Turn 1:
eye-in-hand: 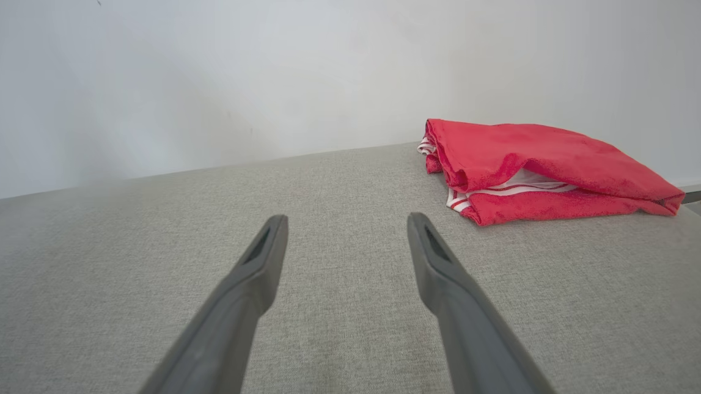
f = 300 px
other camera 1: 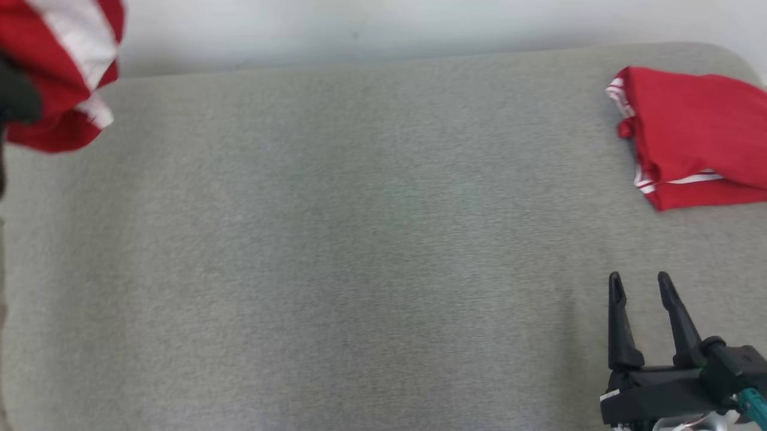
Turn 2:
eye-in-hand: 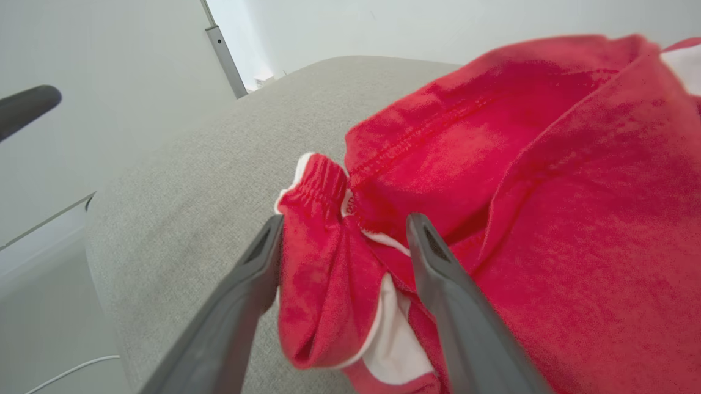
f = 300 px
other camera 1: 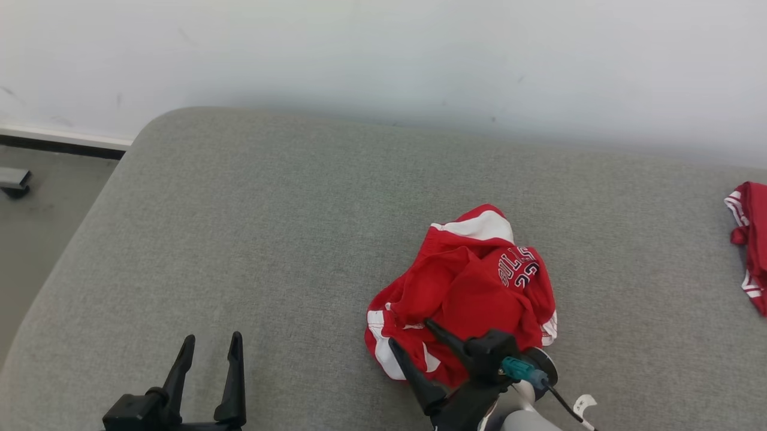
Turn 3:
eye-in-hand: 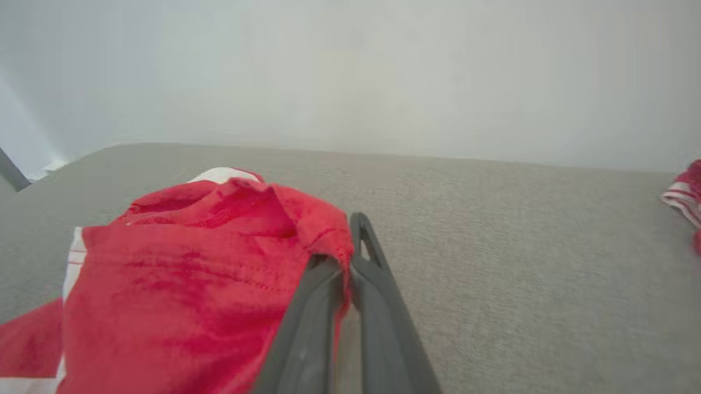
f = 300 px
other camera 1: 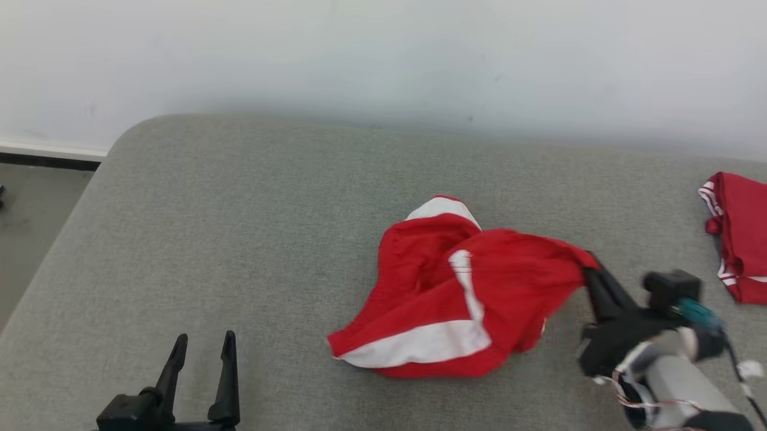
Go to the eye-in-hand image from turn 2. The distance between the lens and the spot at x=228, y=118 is 427 mm.
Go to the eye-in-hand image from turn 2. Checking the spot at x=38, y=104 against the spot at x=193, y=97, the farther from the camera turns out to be the spot at x=193, y=97.
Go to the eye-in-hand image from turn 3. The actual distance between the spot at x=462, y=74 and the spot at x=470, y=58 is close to 22 mm.
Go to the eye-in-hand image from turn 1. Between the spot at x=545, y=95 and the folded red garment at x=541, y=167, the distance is 432 mm.
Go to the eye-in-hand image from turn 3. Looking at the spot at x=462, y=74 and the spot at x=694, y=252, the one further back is the spot at x=462, y=74.
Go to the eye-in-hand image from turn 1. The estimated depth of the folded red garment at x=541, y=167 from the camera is 248 mm.
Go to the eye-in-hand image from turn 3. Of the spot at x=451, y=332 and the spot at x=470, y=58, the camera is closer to the spot at x=451, y=332.
